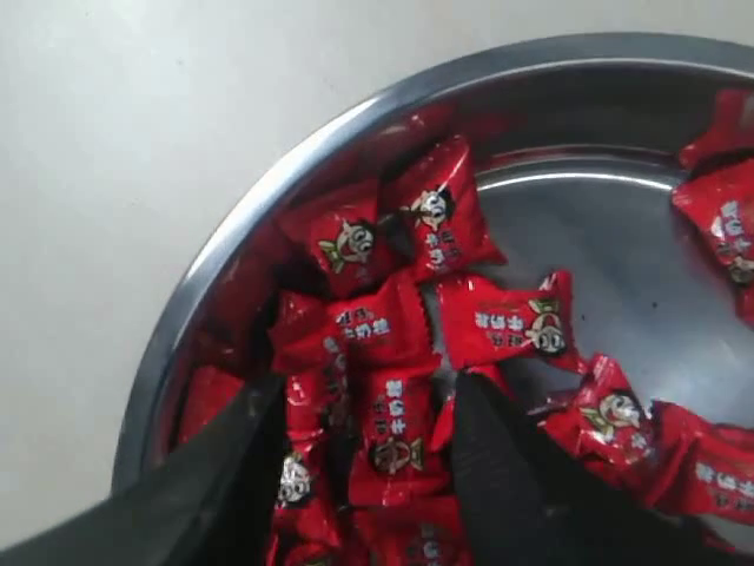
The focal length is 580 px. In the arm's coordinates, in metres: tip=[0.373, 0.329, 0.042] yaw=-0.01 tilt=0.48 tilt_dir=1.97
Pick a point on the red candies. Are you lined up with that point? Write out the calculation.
Red candies: pixel (396, 430)
Spot straight below the gripper: (397, 386)
Gap right in the picture: about 0.000 m
Gap up in the picture: about -0.011 m
Picture right, in the arm's axes = (cos(yaw), sin(yaw)) = (cos(-0.01), sin(-0.01)) = (1.000, -0.010)
Picture up, in the arm's axes = (-sin(yaw), cos(yaw)) = (0.010, 1.000)
Move = gap right * picture right + gap up * picture up = 0.000 * (1.000, -0.010) + (-0.011) * (0.010, 1.000) = (0.000, -0.011) m
New position = tip + move = (0.373, 0.329) + (0.000, -0.011) = (0.373, 0.318) m
Distance to move = sqrt(0.000^2 + (-0.011)^2) = 0.011 m
Lined up (within 0.02 m)? 0.011 < 0.02, so yes
